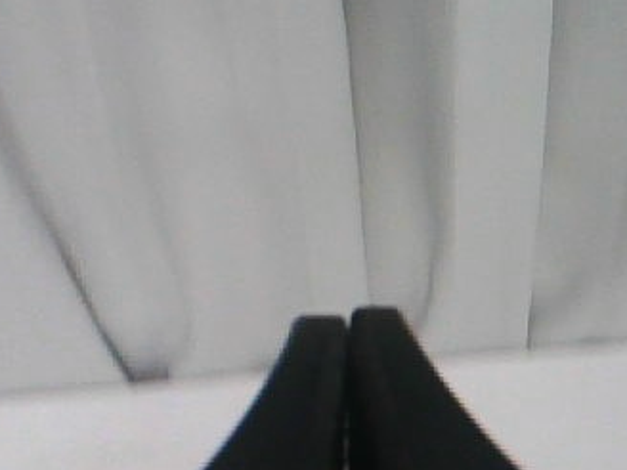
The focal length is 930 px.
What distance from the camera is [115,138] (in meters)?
0.508

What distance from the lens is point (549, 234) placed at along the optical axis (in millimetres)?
569

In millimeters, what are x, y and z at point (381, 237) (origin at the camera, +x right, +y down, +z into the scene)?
(41, 2, 573)

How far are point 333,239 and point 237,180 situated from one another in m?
0.071

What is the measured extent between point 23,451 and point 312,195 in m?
0.268

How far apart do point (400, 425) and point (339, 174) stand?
1.425ft

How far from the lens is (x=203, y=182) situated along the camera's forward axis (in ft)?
1.713

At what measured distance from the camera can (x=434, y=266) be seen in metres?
0.571

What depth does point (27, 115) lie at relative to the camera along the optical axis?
0.500 meters

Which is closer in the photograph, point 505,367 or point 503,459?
point 503,459

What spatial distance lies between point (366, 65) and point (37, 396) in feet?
1.062

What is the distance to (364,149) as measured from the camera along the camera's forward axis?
1.744 ft

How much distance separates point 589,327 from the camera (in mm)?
623

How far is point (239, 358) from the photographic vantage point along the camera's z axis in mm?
622

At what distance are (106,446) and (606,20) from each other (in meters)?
0.411

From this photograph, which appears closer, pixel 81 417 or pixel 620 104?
pixel 620 104

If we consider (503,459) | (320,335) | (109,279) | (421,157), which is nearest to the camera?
(503,459)

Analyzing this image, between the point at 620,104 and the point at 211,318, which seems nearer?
the point at 620,104

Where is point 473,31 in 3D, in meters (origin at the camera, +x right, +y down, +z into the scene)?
(0.079, -0.100, 0.453)

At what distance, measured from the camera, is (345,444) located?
0.342ft

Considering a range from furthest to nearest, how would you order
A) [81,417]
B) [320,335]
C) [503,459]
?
1. [81,417]
2. [320,335]
3. [503,459]

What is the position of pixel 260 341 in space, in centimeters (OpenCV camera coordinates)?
(-3.3, 6.8, 61.3)

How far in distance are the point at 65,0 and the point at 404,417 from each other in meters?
0.408
